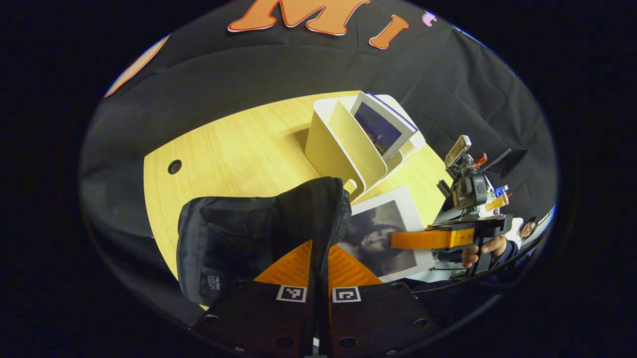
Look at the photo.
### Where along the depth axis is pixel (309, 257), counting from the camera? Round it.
In this image, the depth of pixel (309, 257) is roughly 11 centimeters.

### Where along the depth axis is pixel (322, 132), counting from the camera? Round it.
In this image, the depth of pixel (322, 132) is roughly 33 centimeters.

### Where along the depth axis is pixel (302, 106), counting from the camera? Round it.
In this image, the depth of pixel (302, 106) is roughly 59 centimeters.

